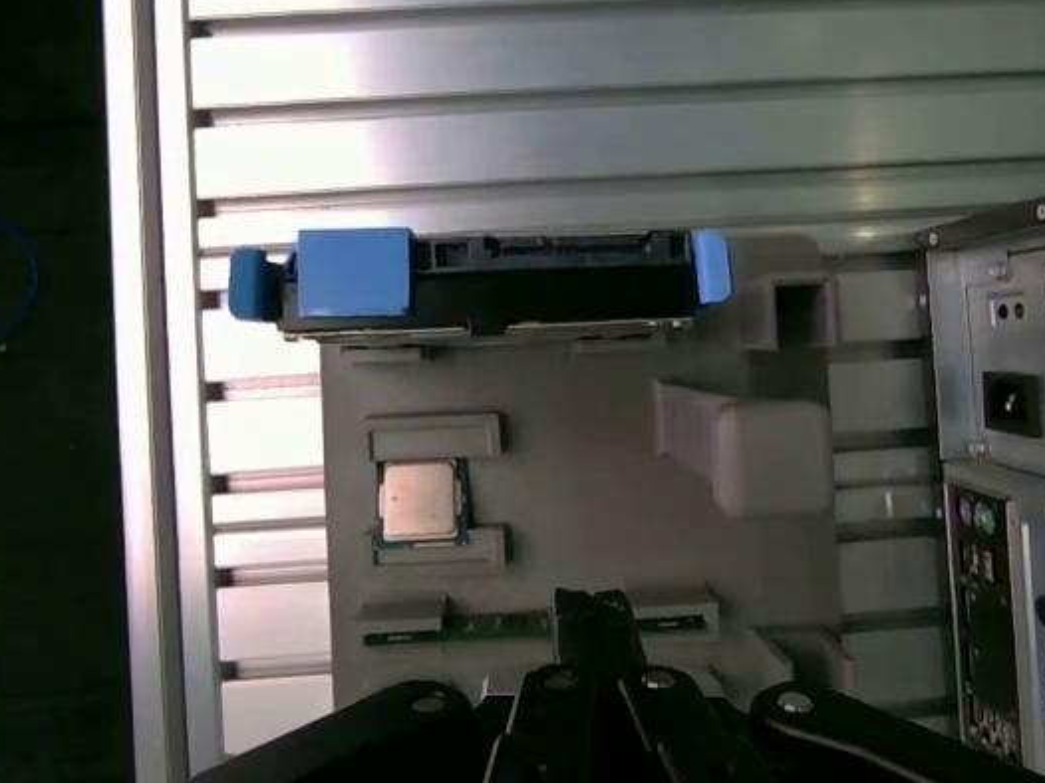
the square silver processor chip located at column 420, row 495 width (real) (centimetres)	3.3
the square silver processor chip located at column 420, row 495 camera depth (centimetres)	32.3
